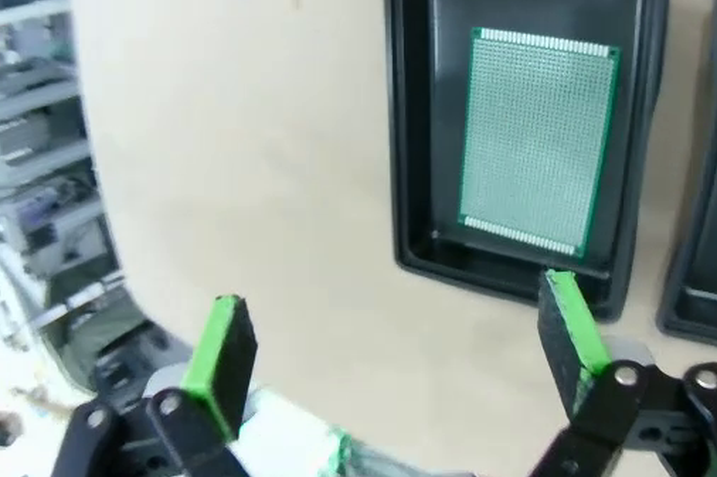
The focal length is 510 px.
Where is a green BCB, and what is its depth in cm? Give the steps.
Position in the image: (542, 139)
Edges: (466, 133), (604, 153)
Apparent span = sqrt((604 - 466)^2 + (153 - 133)^2) = 139 px
Physical span: about 7.9 cm
Depth = focal length * physical span / apparent span = 510 * 7.9 / 139 = 29.0 cm
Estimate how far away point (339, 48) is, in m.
0.32
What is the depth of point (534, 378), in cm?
32.9
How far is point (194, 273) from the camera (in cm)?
50.0
